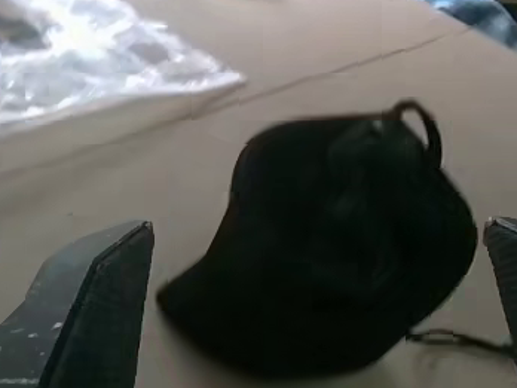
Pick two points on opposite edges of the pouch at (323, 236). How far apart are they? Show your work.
True size ~ 8.5 cm
Edge pixels: (232, 182), (440, 305)
Apparent size = sqrt((440 - 232)**2 + (305 - 182)**2) = 242 px
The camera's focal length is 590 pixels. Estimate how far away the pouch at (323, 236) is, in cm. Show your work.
Distance from the camera = focal length * true size / apparent size = 590 * 8.5 / 242 = 20.7 cm
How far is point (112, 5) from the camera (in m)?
0.387
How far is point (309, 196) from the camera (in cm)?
19.1
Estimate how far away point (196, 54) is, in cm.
39.0
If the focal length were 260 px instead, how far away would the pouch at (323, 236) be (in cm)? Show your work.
Distance from the camera = focal length * true size / apparent size = 260 * 8.5 / 242 = 9.1 cm
